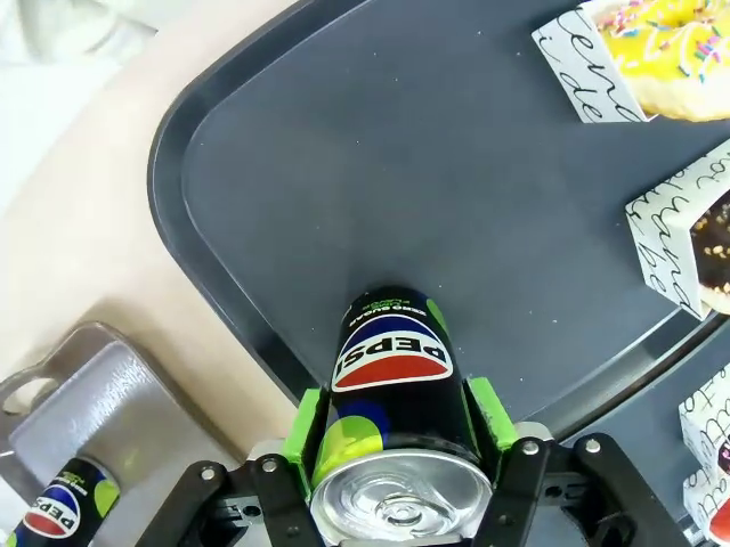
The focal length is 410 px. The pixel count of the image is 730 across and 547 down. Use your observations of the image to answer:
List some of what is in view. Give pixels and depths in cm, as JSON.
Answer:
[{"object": "donut boxes", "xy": [673, 244], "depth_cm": 15.0}]

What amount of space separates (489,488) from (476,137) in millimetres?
145

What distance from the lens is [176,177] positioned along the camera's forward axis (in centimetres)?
17.8

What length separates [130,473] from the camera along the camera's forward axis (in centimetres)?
25.4

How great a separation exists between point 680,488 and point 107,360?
475mm

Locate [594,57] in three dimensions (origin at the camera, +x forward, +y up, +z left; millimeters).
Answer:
(120, 88, -83)

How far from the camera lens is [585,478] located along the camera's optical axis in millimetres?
85

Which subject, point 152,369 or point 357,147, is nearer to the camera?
point 357,147

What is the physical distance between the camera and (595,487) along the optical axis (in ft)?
0.270

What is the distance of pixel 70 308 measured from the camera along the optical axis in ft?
0.671

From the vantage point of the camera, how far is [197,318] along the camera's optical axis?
208mm

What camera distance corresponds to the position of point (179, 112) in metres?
0.163

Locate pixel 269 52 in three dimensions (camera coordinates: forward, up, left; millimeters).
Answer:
(158, 108, 46)

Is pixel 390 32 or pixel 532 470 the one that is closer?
pixel 532 470

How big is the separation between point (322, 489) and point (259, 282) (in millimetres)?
125

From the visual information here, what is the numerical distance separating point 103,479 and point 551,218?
0.345 metres

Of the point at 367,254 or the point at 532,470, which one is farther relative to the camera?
the point at 367,254

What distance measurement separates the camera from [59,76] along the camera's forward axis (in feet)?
0.511
